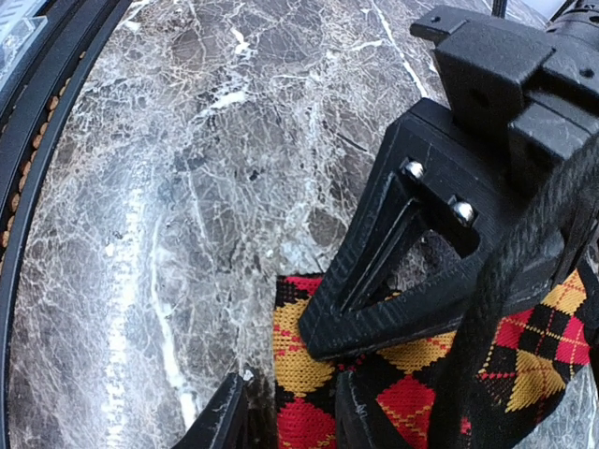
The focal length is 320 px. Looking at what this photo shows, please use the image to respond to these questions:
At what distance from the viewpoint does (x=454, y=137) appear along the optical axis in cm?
8.1

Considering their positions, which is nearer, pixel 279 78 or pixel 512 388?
pixel 512 388

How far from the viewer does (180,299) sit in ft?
0.365

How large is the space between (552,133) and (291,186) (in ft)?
0.347

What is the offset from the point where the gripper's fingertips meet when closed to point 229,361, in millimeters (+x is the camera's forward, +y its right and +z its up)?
(14, -22, 3)

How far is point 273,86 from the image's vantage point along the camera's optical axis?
0.158 metres

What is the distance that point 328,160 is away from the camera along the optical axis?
0.483 ft

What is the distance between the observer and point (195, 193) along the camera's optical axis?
0.419 feet

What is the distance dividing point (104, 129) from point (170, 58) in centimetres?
5.7

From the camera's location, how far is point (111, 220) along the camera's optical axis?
116mm

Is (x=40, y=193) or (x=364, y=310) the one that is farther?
(x=40, y=193)

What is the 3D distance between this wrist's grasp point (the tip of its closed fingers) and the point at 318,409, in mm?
16

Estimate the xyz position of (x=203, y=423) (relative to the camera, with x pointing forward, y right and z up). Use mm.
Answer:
(64, -21, -47)

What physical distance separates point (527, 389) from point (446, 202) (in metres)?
0.120

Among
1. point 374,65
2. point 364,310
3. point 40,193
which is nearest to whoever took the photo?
point 364,310

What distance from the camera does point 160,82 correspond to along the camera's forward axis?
0.145 metres

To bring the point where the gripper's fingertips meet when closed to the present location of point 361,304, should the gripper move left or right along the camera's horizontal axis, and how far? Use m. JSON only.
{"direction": "right", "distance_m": 0.024}

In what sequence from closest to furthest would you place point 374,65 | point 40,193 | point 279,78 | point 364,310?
point 364,310 < point 40,193 < point 279,78 < point 374,65

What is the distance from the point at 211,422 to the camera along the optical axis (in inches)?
2.57

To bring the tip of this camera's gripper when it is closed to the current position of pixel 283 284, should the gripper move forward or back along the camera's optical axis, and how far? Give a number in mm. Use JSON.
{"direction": "forward", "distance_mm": 27}

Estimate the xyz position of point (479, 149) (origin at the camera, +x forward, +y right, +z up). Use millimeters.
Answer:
(75, 51, 20)

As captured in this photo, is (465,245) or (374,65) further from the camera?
(374,65)

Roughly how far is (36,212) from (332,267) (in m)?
0.125

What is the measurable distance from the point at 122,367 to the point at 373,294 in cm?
9.7

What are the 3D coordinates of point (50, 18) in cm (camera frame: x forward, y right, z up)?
(14.8, -17.0, 14.6)

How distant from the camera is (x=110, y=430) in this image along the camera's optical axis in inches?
3.43

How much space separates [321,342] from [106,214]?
0.096m
